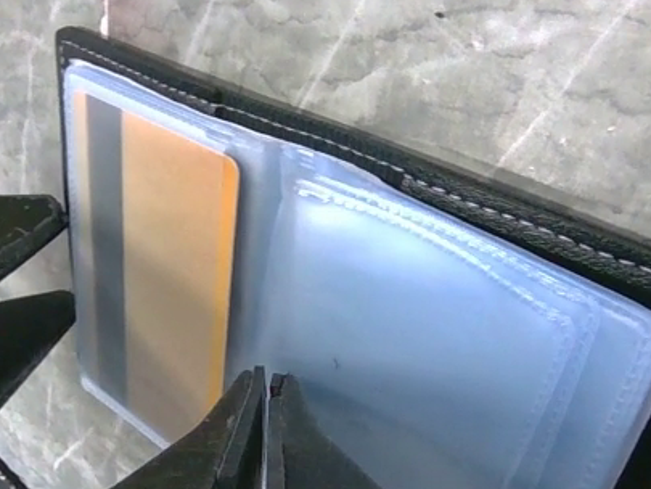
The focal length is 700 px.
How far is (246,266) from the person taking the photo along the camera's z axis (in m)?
0.145

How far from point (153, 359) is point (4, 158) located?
3.40 inches

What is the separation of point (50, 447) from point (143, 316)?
12.6 centimetres

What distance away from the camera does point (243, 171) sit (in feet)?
0.451

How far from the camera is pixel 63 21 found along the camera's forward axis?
17.1 cm

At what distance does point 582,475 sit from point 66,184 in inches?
5.38

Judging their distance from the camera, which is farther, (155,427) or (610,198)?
(155,427)

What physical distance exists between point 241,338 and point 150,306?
0.099ft

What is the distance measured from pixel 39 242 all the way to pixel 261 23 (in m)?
0.085

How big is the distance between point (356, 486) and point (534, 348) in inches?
1.62

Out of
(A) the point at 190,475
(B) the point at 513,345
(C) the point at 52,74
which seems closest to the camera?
(A) the point at 190,475

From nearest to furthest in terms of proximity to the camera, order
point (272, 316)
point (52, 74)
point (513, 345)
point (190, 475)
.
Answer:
1. point (190, 475)
2. point (513, 345)
3. point (272, 316)
4. point (52, 74)

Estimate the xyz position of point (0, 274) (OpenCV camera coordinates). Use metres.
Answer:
(-0.080, 0.007, 0.167)

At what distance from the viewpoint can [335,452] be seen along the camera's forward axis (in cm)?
9.6

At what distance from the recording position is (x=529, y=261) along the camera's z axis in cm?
10.7

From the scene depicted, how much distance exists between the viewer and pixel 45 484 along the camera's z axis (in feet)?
0.917

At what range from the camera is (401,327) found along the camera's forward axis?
124mm

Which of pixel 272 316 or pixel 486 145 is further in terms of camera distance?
pixel 272 316

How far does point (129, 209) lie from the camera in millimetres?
162

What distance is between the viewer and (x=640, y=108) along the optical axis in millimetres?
97

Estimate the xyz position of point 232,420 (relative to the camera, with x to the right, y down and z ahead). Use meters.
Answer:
(-0.015, 0.028, 0.108)

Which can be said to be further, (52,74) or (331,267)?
(52,74)

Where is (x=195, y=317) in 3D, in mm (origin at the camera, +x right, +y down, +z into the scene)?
(-30, 17, 158)
